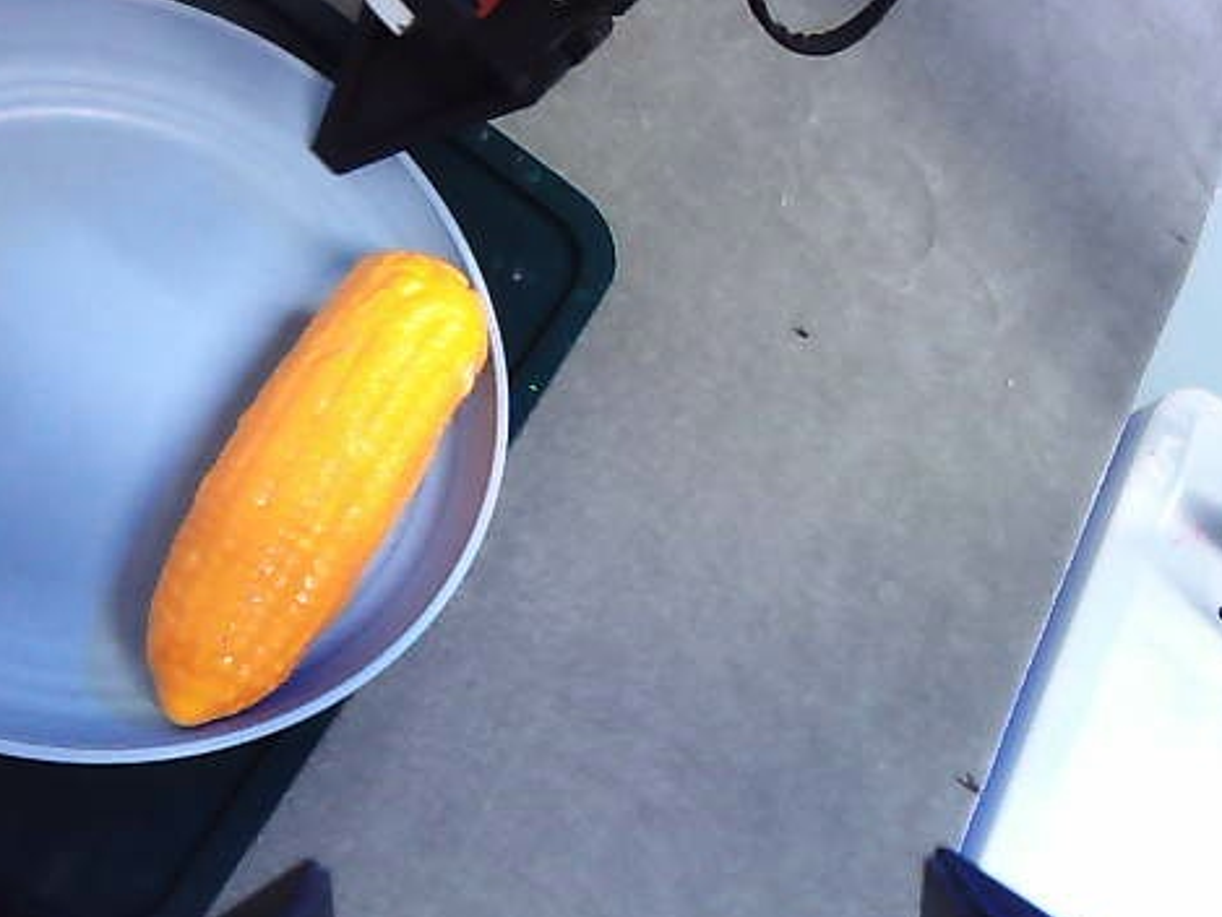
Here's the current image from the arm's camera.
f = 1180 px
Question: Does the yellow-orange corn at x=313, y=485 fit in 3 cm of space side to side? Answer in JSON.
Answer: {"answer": false}

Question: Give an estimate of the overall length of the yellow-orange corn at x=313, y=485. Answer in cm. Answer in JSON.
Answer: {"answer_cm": 13.9}

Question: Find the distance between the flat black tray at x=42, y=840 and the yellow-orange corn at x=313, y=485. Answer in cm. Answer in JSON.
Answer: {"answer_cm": 11.1}

